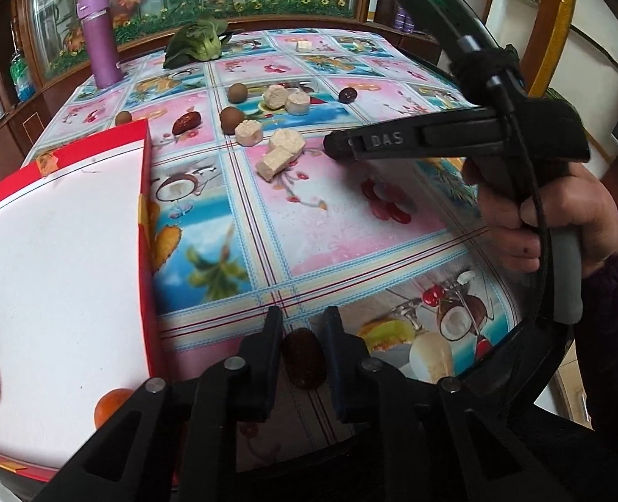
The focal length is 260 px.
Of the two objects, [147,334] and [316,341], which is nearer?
[147,334]

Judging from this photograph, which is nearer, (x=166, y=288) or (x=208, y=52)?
(x=166, y=288)

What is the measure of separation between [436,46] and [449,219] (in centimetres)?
179.4

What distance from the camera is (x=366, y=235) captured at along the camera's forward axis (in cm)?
16.2

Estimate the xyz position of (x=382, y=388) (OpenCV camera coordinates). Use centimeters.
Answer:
(2.2, 4.0, 6.7)

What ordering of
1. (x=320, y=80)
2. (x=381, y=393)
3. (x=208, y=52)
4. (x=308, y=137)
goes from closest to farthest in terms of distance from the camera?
(x=381, y=393) → (x=308, y=137) → (x=320, y=80) → (x=208, y=52)

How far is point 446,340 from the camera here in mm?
125

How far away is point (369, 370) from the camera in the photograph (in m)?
0.07

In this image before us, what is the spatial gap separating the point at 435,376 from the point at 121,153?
297 millimetres

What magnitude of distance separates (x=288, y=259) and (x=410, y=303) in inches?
2.91

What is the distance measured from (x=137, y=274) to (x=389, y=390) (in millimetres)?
140

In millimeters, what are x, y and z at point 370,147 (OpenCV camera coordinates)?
(30, -50, 118)

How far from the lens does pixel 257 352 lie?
0.09 metres

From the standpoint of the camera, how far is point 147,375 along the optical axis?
0.10 metres

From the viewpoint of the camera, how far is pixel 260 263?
14.4 cm

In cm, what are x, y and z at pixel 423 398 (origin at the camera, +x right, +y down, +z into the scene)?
(3.5, 4.5, 6.5)

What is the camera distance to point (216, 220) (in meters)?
0.16

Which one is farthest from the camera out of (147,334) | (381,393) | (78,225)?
(78,225)

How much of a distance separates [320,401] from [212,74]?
419mm

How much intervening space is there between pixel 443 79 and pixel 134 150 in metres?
0.59

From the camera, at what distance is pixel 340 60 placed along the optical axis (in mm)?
385

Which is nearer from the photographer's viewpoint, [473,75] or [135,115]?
[473,75]

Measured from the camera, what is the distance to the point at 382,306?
0.443 feet
